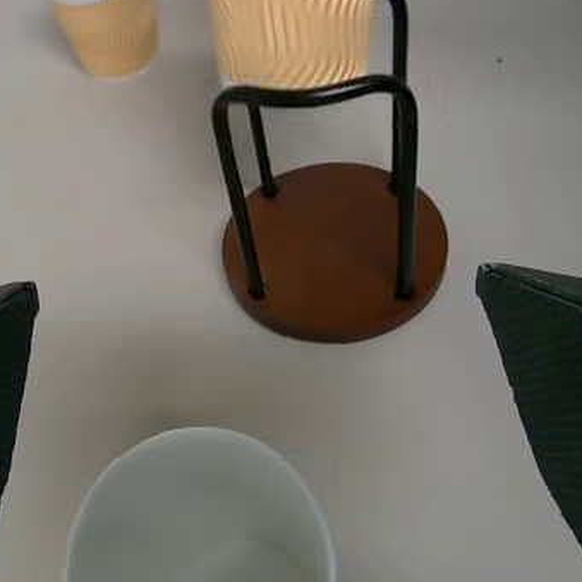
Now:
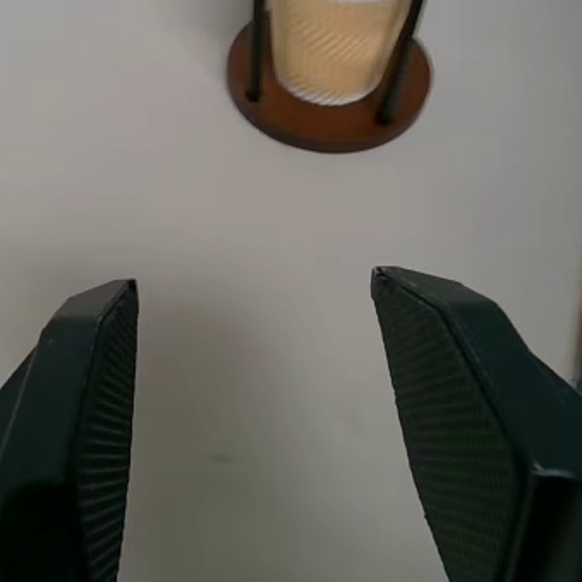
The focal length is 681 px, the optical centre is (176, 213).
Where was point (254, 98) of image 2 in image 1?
[259, 295]
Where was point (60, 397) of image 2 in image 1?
on the gripper
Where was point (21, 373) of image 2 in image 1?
on the gripper
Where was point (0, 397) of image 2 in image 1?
on the gripper
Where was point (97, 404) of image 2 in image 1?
on the gripper
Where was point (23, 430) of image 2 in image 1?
on the gripper
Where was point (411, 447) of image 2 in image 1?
on the gripper
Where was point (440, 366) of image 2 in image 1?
on the gripper
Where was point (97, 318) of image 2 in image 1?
on the gripper
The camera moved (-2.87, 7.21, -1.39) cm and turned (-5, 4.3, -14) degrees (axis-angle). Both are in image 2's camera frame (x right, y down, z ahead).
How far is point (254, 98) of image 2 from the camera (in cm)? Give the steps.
In image 1: (259, 295)
Lens distortion: small
With the camera's turn undone = (259, 295) rotated by (5, -4.3, 14) degrees = (193, 247)
Parallax in y = 247 - 98 = 149 px
Pixels from centre = 247 - 213 = 34 px
Depth = (focal length · move down - pixels from centre · move ahead) / parallax = (681 · 7.21 - 34 · (-1.39)) / 149 = (4910.01 - (-47.26)) / 149 = 4957.27 / 149 = 33.3 cm
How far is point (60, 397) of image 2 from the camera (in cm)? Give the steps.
In image 1: it moves with the camera, so can't triangulate
Depth by eye ≈ 6.9 cm
